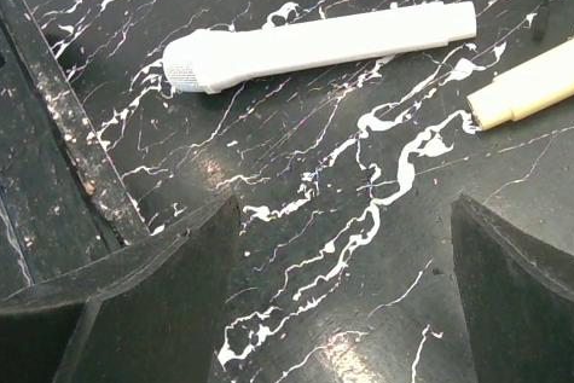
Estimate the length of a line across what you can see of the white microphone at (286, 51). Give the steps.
Physical span ~ 22.9 cm
Endpoints: (165, 66), (475, 30)
Apparent span = sqrt((475 - 165)**2 + (66 - 30)**2) = 312 px
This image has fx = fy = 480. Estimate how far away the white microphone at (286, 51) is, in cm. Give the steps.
Distance = focal length * physical span / apparent span = 480 * 22.9 / 312 = 35.2 cm
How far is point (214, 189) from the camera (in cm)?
35.5
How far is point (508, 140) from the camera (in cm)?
31.2
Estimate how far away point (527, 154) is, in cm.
30.6
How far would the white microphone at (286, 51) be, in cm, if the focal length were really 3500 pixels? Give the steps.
Distance = focal length * physical span / apparent span = 3500 * 22.9 / 312 = 256.9 cm
